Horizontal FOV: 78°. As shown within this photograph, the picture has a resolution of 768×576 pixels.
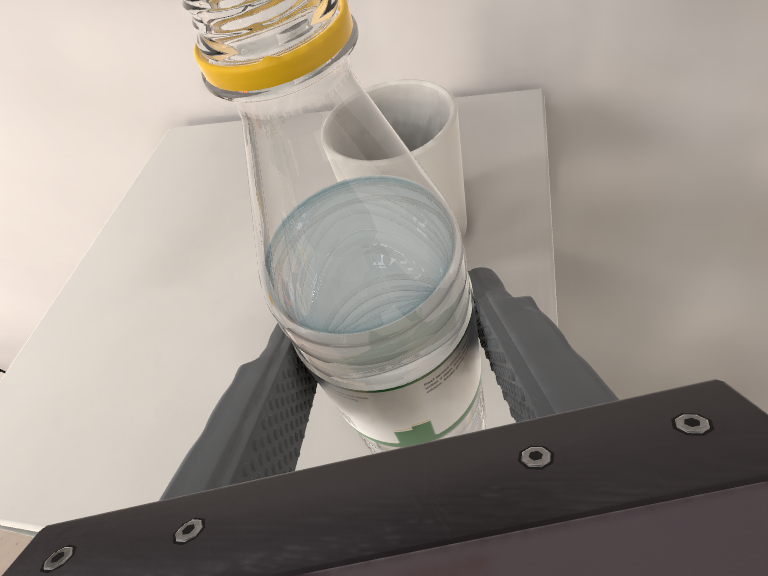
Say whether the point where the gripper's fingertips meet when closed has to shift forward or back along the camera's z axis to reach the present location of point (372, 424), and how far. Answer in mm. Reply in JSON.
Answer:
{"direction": "back", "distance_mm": 23}

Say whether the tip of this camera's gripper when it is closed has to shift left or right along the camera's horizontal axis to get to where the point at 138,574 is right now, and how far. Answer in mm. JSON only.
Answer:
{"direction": "left", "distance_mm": 35}

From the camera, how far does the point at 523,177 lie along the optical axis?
0.357 meters

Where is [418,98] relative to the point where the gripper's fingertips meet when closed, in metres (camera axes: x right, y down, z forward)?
(0.019, -0.131, 0.113)

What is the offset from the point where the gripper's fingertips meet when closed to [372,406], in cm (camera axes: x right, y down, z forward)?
(-0.6, 2.4, -3.7)

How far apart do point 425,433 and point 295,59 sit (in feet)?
0.426

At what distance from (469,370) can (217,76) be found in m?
0.117

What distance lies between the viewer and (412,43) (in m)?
0.426

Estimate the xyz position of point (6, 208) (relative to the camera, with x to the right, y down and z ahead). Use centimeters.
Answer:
(-57.6, -12.1, 72.9)

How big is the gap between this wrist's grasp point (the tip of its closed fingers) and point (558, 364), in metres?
0.089

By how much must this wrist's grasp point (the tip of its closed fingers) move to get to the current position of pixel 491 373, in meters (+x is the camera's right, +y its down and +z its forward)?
(0.058, 0.036, 0.085)

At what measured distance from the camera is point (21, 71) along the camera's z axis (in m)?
0.518

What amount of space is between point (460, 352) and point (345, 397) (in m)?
0.038

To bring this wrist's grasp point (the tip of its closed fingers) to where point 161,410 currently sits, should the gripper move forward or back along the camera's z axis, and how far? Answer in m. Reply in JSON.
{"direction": "forward", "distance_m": 0.118}

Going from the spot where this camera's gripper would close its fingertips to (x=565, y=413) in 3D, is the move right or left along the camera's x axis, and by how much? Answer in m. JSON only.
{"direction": "right", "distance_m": 0.025}

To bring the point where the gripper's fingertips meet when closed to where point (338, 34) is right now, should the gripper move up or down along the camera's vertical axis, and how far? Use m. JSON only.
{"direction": "up", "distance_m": 0.056}

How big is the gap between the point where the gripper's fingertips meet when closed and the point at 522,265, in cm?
15.4

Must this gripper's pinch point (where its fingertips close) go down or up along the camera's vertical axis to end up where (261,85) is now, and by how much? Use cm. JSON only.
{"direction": "up", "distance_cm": 4.7}

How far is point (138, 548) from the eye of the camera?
0.068 meters

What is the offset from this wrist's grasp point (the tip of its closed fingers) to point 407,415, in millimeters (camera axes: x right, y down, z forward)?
(5, 29, -31)
